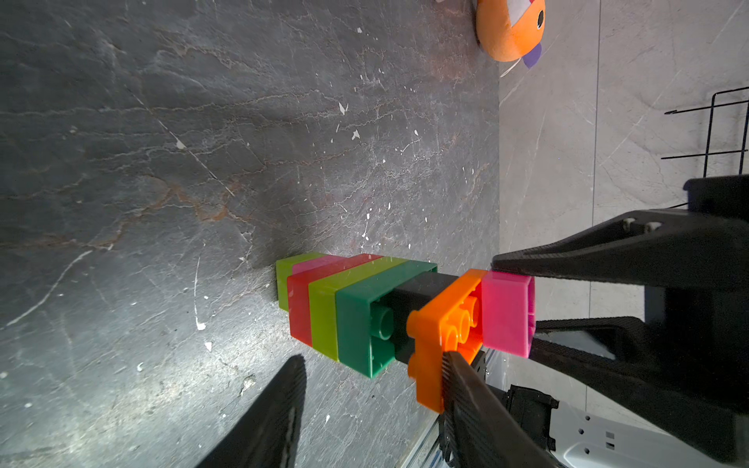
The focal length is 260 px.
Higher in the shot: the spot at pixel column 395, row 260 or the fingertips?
The spot at pixel column 395, row 260.
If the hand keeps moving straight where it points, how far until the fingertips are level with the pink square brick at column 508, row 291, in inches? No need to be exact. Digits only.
1
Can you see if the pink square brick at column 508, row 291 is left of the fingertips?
No.
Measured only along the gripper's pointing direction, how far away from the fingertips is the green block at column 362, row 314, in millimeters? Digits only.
17
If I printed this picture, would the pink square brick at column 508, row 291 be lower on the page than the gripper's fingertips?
No.
